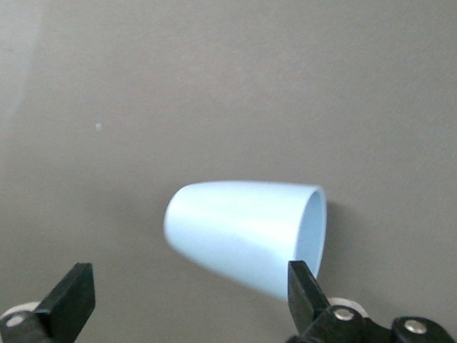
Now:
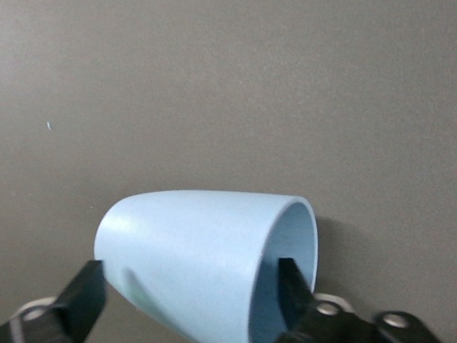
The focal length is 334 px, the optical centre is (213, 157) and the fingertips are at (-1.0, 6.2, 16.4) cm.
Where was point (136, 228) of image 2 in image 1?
[200, 212]
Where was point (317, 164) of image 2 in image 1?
[328, 157]
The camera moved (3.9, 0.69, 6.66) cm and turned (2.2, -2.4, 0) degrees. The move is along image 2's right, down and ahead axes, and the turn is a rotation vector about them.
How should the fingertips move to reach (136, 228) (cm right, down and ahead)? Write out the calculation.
Same point in image 1: (200, 212)
Lens distortion: small
Without the rotation = (200, 212) rotated by (-2.2, 2.4, 0) degrees = (214, 225)
Parallax in x = 214 - 136 = 78 px
Pixels from centre = 214 - 213 = 1 px
Depth = (focal length · move right - pixels from centre · move ahead) / parallax = (334 · 3.9 - 1 · 6.66) / 78 = (1302.6 - 6.66) / 78 = 1295.94 / 78 = 16.6 cm
Right of the camera = (x - centre x) · depth / focal length = (136 - 213) · 16.6 / 334 = -3.8 cm
Down from the camera = (y - centre y) · depth / focal length = (228 - 157) · 16.6 / 334 = 3.5 cm
Offset = (right, down, depth) - fingertips = (-3.8, 3.5, 16.6) - (-1.0, 6.2, 16.4) = (-2.8, -2.7, 0.2) cm
Between the fingers? no
